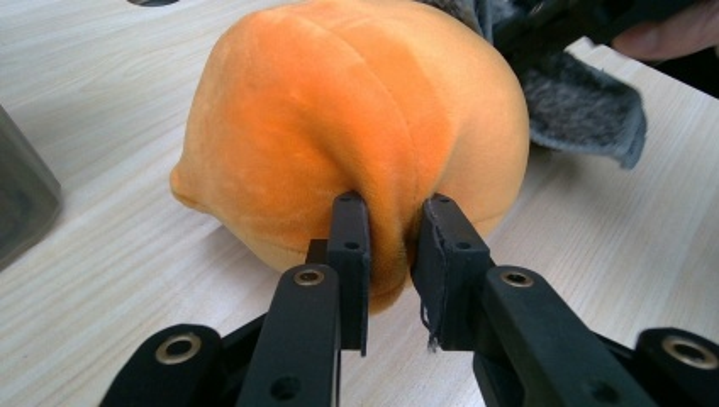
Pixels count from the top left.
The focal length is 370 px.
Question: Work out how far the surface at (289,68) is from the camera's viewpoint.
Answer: roughly 9.0cm

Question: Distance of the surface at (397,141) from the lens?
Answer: roughly 8.6cm

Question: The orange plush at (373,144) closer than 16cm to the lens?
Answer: yes

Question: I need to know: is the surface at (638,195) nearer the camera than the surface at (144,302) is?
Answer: no

